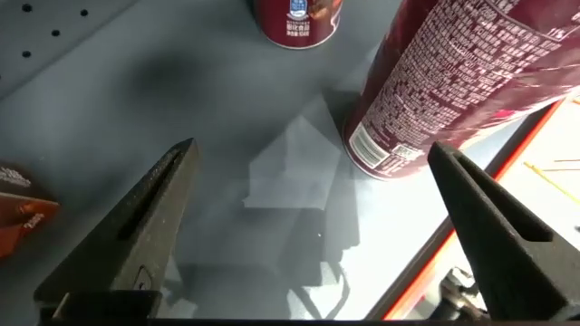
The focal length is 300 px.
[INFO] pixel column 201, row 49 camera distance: 22.6 centimetres.
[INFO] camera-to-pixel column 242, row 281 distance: 18.7 centimetres.
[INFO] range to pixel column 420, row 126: 12.3 centimetres.
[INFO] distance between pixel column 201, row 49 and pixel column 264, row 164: 10.4 centimetres.
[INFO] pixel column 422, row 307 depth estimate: 18.5 centimetres.
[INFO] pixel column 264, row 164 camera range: 20.5 centimetres.
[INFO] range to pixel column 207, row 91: 21.7 centimetres.
